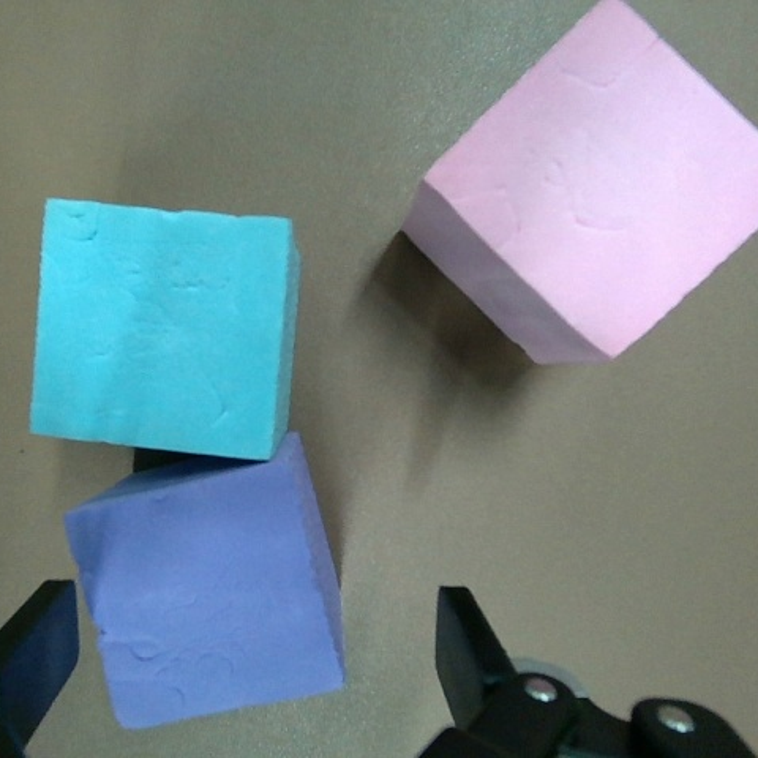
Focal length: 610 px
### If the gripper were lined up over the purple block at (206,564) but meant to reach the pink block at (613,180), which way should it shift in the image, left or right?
right

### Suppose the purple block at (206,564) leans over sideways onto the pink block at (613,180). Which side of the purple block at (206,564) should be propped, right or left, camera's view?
right

